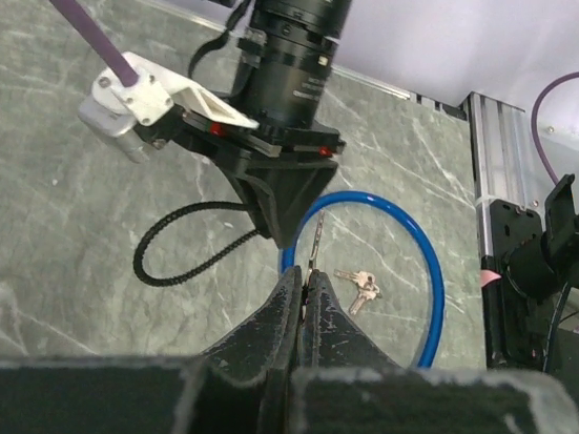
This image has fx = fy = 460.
### Which is farther out, pixel (116, 78) or pixel (548, 271)?
pixel (548, 271)

### Depth reading at pixel (128, 199)?
0.425 m

### Give the depth of pixel (371, 125) relative to the camera.
0.559 m

### What's the as-the-crow-flies distance from pixel (79, 100) to pixel (116, 78)?
0.274 m

### Which sits further from the lens, pixel (457, 89) or pixel (79, 100)?
pixel (457, 89)

### What's the range from the camera to pixel (553, 64)?
0.588 m

### What is the Euclidean distance between pixel (128, 199) and pixel (553, 64)?
0.563 m

### Can you estimate how far pixel (371, 125) is from pixel (457, 89)?
0.186 m

